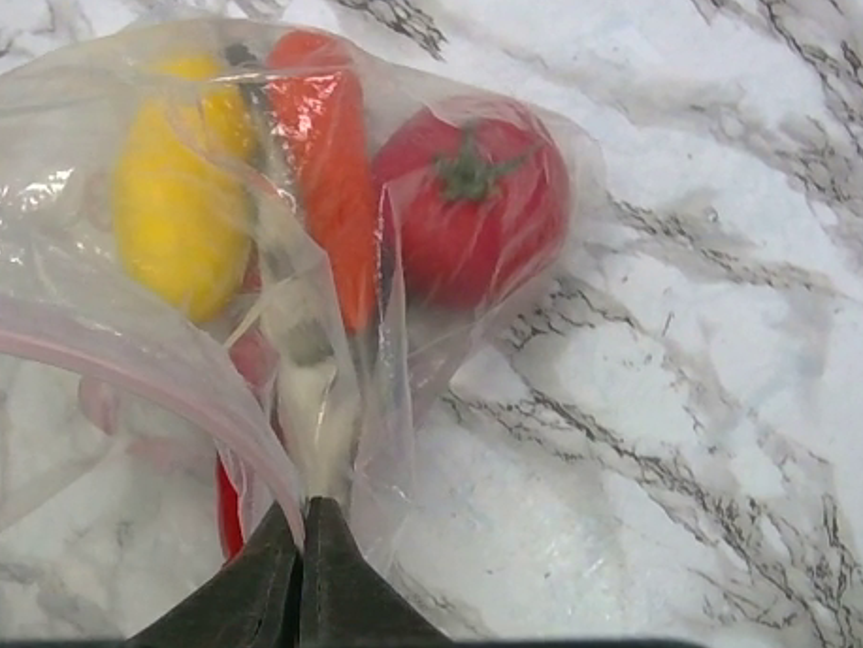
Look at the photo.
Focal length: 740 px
[request] Please find the distance between the orange carrot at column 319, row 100 and the gripper's fingertips. Give it in inches. No need to be exact.
[reply] around 7 in
[request] Please find the distance between the red tomato at column 473, row 176 and the gripper's fingertips. Give it in inches. No need to be exact.
[reply] around 6 in
